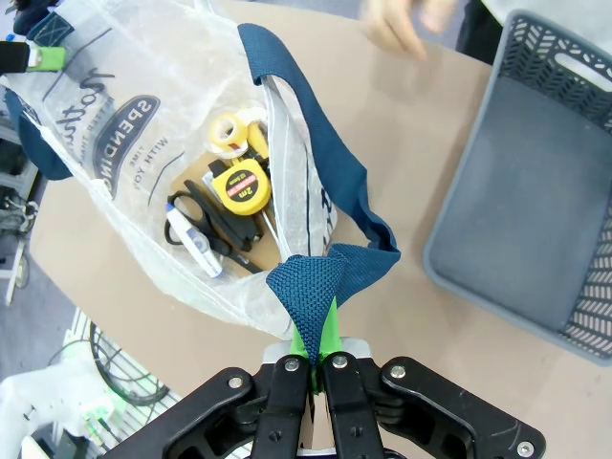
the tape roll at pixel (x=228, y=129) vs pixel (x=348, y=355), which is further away The tape roll at pixel (x=228, y=129).
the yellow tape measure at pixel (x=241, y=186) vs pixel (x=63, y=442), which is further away Pixel (x=63, y=442).
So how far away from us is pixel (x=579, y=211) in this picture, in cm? Approx. 34 centimetres.
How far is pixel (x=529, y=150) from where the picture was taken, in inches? Approx. 15 inches.
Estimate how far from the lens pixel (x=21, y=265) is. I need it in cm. Approx. 195 centimetres.
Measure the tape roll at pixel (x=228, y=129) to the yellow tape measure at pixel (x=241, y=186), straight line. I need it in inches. Approx. 3 inches.
